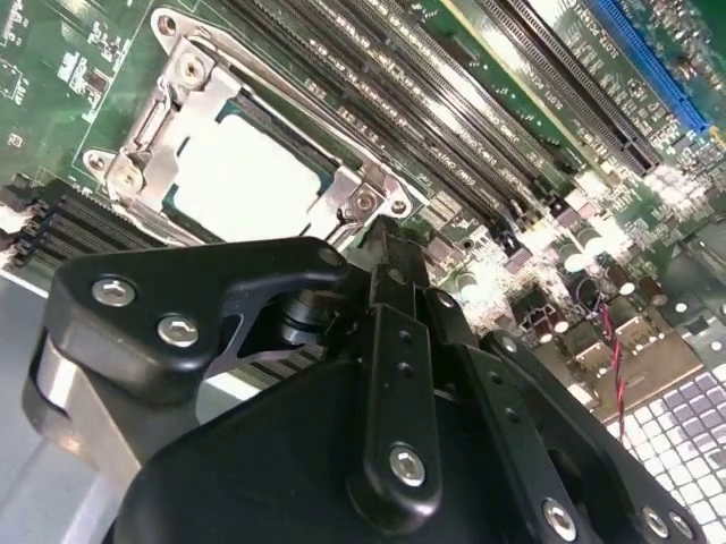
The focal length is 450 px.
Of the surface at x=323, y=224 and the surface at x=414, y=485, the more remote from the camera is the surface at x=323, y=224.
Of the surface at x=143, y=340 and the surface at x=157, y=35, the more remote from the camera is the surface at x=157, y=35.
Of the surface at x=548, y=313 and the surface at x=281, y=353, the more remote from the camera is the surface at x=548, y=313.
